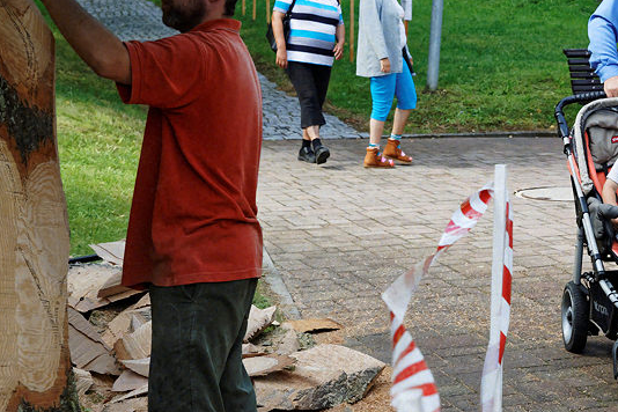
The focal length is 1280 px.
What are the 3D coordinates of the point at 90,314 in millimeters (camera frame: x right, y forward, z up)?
(-1096, 6554, -542)

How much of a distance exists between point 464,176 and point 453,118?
382cm

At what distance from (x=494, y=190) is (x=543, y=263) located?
15.0ft

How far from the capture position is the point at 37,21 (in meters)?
3.72

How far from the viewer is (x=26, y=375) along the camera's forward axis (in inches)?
147

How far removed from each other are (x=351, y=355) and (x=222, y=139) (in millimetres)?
2344

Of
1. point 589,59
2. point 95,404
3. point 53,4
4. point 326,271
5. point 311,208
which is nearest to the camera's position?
point 53,4

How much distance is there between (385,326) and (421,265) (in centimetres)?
350

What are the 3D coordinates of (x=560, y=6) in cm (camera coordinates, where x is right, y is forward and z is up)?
(508, 2543, 402)

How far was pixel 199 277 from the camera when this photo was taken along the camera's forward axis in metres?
3.73

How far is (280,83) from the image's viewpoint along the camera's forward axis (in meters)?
18.4

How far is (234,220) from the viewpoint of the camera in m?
3.81

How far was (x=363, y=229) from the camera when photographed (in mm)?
9328

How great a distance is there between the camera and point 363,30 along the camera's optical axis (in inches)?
463

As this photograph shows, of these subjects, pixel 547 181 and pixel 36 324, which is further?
pixel 547 181

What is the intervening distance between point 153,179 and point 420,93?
44.3 feet

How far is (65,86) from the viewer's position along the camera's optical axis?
16.0m

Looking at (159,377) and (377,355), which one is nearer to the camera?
(159,377)

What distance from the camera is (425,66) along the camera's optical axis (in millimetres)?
19548

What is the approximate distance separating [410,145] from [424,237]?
4867 mm

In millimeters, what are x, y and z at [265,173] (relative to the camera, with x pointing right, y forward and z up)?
(-392, 11662, 301)

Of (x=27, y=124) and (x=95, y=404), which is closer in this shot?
(x=27, y=124)

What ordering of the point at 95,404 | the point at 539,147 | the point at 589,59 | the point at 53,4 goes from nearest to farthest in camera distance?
1. the point at 53,4
2. the point at 95,404
3. the point at 589,59
4. the point at 539,147
